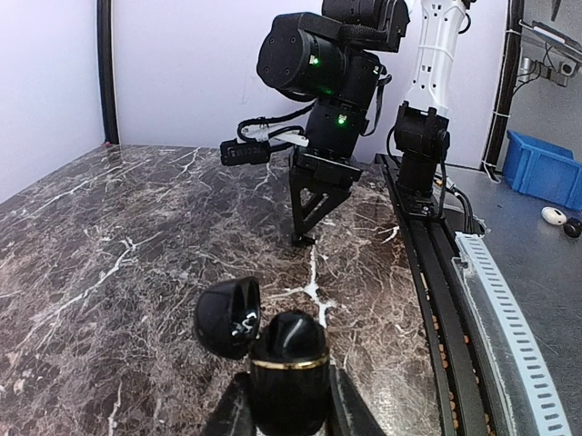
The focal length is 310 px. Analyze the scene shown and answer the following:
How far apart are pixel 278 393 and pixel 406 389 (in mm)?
188

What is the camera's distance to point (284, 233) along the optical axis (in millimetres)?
393

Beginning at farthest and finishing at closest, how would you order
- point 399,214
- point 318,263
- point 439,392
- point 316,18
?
point 399,214
point 318,263
point 316,18
point 439,392

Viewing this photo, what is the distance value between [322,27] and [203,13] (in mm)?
554

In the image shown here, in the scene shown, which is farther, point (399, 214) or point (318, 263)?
point (399, 214)

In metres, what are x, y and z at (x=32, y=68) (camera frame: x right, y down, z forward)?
(-0.544, -0.327, 0.466)

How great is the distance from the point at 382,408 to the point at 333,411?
0.162 metres

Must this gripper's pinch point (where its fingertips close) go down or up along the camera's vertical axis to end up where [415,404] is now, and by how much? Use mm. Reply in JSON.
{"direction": "down", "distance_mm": 85}

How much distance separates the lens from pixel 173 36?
0.651 m

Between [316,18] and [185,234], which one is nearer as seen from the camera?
[316,18]

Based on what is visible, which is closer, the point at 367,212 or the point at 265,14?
the point at 367,212

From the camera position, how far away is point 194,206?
17.46 inches

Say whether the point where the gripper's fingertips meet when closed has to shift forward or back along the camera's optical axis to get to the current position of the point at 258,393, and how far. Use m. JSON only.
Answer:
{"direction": "back", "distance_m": 0.021}

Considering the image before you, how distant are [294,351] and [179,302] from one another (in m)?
0.234

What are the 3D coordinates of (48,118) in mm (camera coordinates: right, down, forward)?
(-542, -233, 553)

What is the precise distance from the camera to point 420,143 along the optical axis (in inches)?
17.01

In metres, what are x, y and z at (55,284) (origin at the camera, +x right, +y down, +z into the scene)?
(-0.251, 0.072, 0.276)

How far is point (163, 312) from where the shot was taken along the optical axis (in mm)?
266

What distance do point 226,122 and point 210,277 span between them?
528mm

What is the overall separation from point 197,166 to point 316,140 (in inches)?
13.76

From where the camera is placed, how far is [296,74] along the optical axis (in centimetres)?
22.4

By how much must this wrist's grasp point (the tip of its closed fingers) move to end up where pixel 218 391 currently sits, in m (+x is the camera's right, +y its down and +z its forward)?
(-0.050, 0.072, 0.109)

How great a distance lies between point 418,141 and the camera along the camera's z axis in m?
0.432

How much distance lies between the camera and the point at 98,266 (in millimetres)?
312

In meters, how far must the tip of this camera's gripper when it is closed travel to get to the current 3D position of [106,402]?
0.178

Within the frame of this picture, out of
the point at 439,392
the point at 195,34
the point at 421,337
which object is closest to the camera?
the point at 439,392

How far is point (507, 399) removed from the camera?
17.9cm
